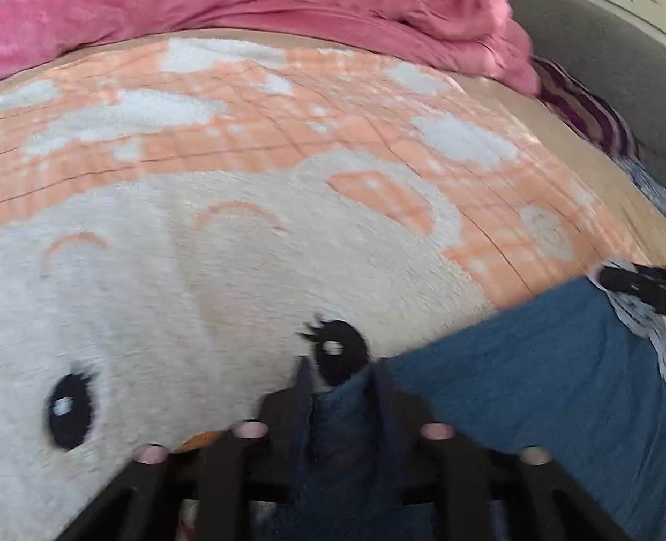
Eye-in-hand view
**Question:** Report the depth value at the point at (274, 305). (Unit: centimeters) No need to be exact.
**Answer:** Around 14 cm.

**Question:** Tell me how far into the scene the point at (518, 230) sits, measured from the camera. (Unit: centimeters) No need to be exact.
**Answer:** Around 22 cm.

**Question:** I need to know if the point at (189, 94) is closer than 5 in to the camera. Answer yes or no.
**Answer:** No.

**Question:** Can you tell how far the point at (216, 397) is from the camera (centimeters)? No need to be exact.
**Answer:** Around 11 cm.

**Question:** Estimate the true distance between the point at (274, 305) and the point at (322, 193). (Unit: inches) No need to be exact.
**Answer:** Around 3 in.

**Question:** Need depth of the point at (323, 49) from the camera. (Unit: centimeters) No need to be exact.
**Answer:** Around 35 cm.

